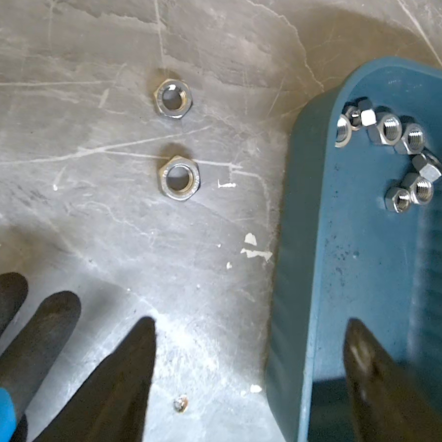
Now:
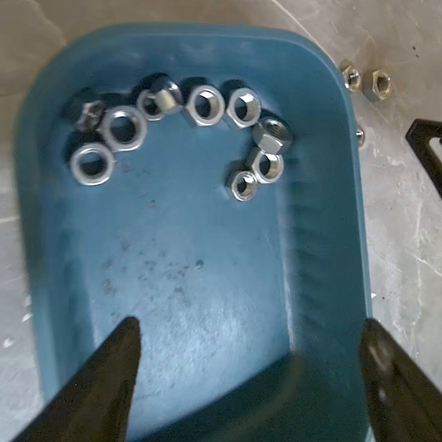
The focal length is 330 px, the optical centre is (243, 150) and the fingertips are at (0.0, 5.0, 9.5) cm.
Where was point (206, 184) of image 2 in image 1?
[370, 191]
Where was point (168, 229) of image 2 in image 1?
[341, 217]
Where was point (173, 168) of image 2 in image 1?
[352, 171]
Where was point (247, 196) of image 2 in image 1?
[401, 210]
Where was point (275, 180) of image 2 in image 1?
[424, 204]
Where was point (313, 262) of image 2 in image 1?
out of view
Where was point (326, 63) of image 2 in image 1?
out of view
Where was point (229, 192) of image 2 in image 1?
[387, 203]
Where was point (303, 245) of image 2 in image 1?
[436, 267]
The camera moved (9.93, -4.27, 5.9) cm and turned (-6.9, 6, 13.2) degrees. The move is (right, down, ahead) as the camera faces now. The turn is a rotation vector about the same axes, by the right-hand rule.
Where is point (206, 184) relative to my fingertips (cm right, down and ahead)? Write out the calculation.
In image 1: (370, 191)
Lens distortion: small
With the camera's turn undone = (370, 191) rotated by (6.9, -6, -13.2) degrees = (333, 126)
Shift in x = 333 - 206 = 127 px
Pixels from centre = 333 - 243 = 90 px
Depth = (focal length × move right - pixels from centre × move ahead) / shift = (330 × 9.93 - 90 × 5.9) / 127 = (3276.9 - 531) / 127 = 2745.9 / 127 = 21.6 cm
Right of the camera = (x - centre x) × depth / focal length = (206 - 243) × 21.6 / 330 = -2.4 cm
Down from the camera = (y - centre y) × depth / focal length = (184 - 150) × 21.6 / 330 = 2.2 cm
From the fingertips = (right, down, depth) - fingertips = (-2.4, 2.2, 21.6) - (0.0, 5.0, 9.5) = (-2.4, -2.8, 12.1) cm
Would the fingertips close on that exact spot? no
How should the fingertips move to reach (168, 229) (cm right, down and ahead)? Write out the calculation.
In image 1: (341, 217)
Lens distortion: small
With the camera's turn undone = (341, 217) rotated by (6.9, -6, -13.2) degrees = (311, 156)
Shift in x = 311 - 168 = 143 px
Pixels from centre = 311 - 243 = 68 px
Depth = (focal length × move right - pixels from centre × move ahead) / shift = (330 × 9.93 - 68 × 5.9) / 143 = (3276.9 - 401.2) / 143 = 2875.7 / 143 = 20.1 cm
Right of the camera ≈ -4.6 cm
Down from the camera ≈ 4.5 cm
From the fingertips = (right, down, depth) - fingertips = (-4.6, 4.5, 20.1) - (0.0, 5.0, 9.5) = (-4.6, -0.5, 10.6) cm
Would the fingertips close on that exact spot? no
